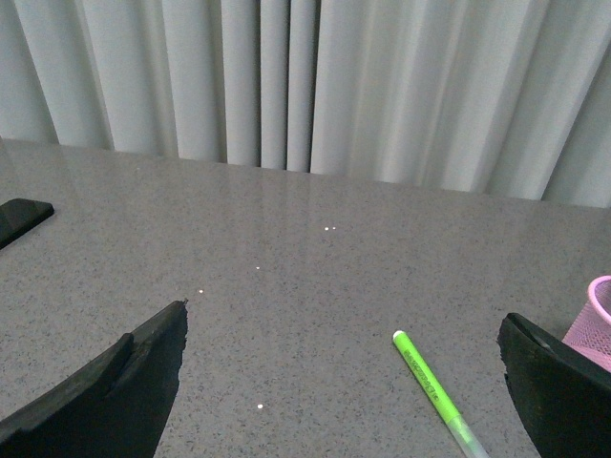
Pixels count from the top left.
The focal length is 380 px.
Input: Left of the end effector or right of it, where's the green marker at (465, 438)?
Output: Right
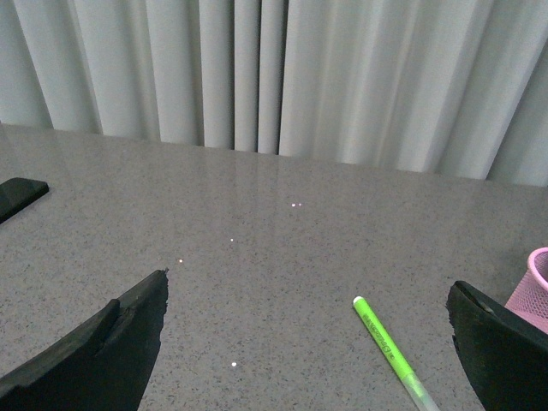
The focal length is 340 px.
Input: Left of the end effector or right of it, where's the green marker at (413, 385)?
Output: Right
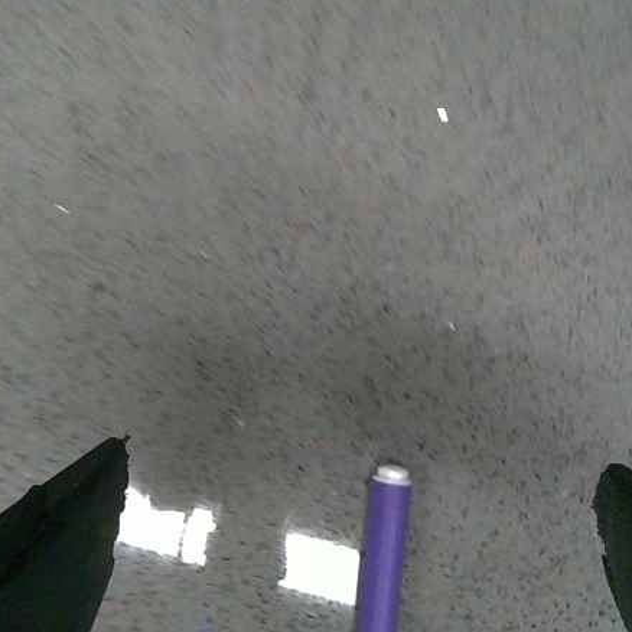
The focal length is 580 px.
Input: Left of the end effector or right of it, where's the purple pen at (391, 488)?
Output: Right
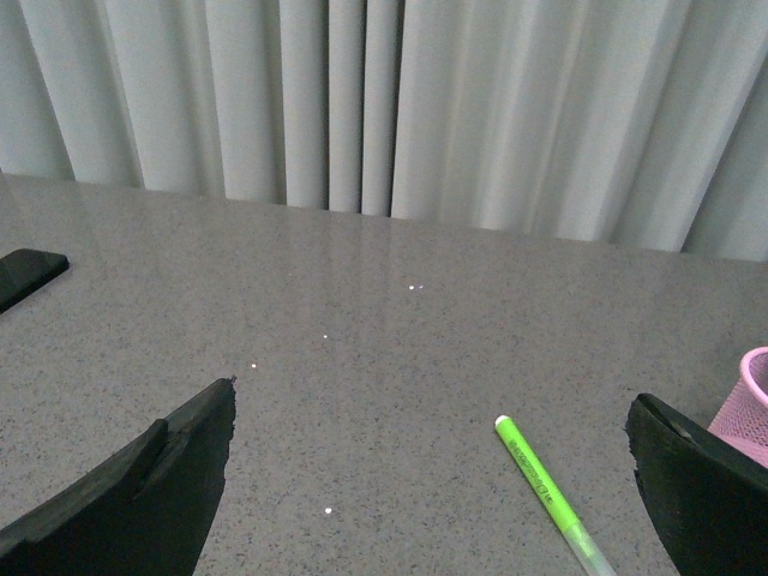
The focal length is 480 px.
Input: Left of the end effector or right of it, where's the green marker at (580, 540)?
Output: Right
